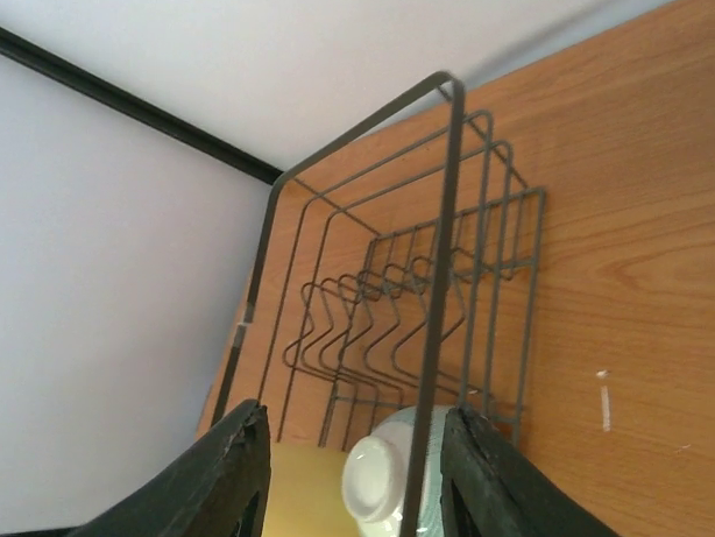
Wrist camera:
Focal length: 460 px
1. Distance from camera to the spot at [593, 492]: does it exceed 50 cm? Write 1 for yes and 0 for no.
0
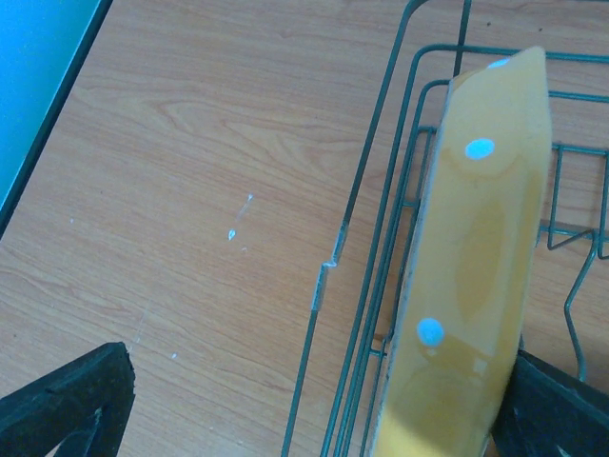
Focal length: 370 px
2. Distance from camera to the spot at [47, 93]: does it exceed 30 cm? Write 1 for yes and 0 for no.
1
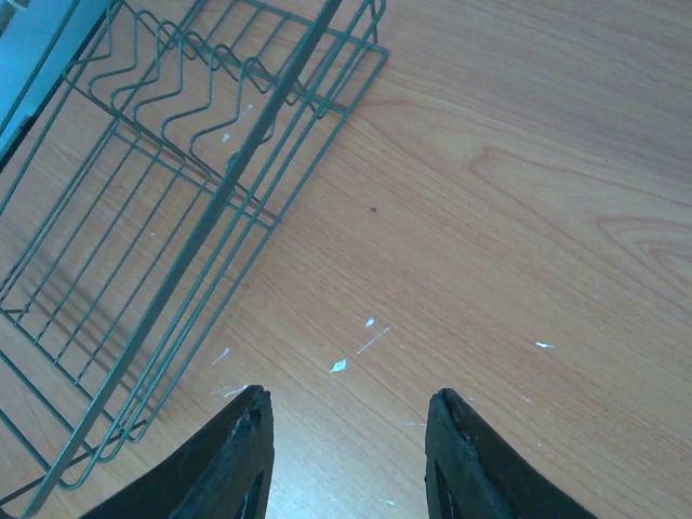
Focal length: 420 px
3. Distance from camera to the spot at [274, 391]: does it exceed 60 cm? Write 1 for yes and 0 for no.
0
